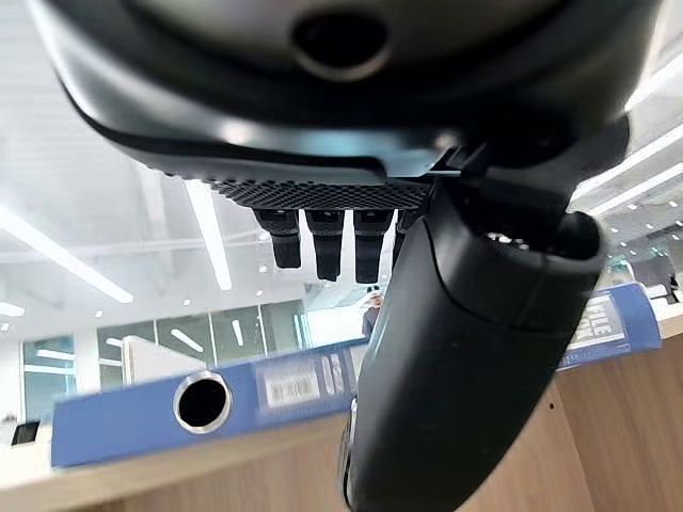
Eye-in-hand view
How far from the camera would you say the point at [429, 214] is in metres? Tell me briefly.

Roughly 0.061 m from the viewpoint.

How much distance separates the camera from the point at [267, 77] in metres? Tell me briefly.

0.046 m.

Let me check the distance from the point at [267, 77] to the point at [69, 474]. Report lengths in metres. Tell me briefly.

About 0.219 m.

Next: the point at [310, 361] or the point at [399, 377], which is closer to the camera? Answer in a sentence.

The closer one is the point at [399, 377].

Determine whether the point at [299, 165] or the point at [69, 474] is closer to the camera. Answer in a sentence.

It looks like the point at [299, 165] is nearer.

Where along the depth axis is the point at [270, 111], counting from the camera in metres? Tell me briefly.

Roughly 0.048 m from the viewpoint.

